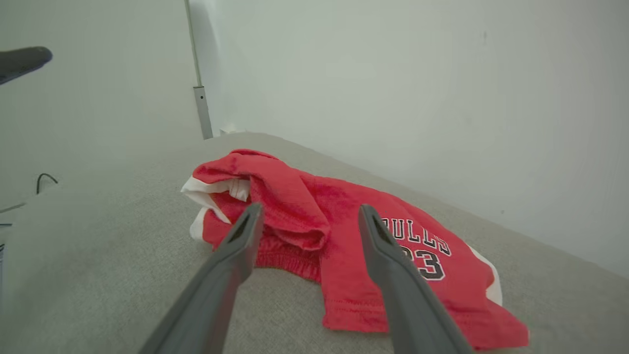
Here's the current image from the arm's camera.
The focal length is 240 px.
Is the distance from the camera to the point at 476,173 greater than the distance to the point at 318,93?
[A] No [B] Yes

[A]

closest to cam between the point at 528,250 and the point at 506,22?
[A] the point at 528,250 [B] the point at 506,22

[A]

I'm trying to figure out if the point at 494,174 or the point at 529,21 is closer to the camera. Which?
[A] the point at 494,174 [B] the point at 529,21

[B]

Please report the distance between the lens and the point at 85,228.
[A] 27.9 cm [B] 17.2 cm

[A]

